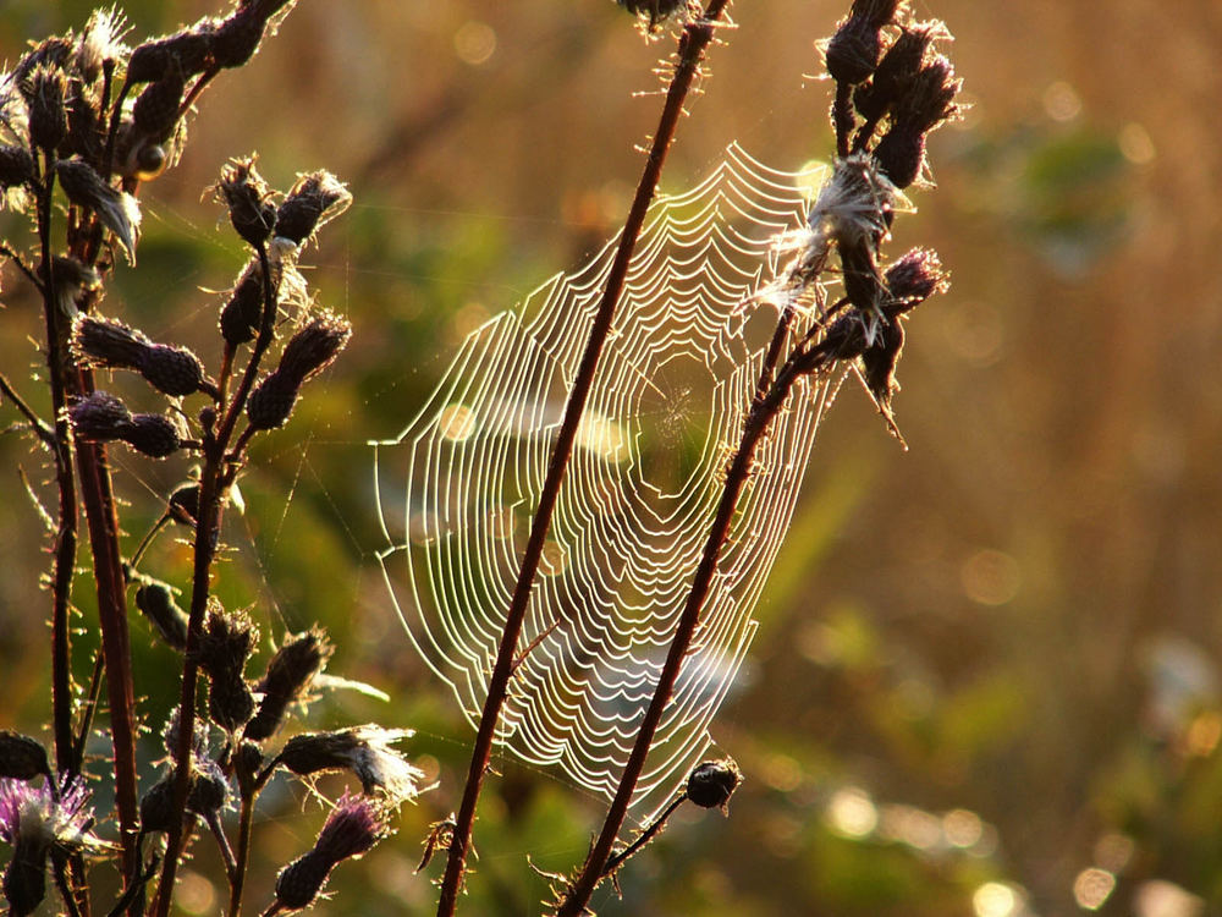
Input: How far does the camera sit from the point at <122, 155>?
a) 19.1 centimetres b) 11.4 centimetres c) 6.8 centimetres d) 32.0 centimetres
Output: d
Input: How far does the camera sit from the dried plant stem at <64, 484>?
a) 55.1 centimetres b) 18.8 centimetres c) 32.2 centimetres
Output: c
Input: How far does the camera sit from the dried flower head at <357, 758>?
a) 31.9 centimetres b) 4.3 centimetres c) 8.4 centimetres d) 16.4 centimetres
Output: a
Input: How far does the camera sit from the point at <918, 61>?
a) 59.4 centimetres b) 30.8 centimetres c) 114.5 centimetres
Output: b
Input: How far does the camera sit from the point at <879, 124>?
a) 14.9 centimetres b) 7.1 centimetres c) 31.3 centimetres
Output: c
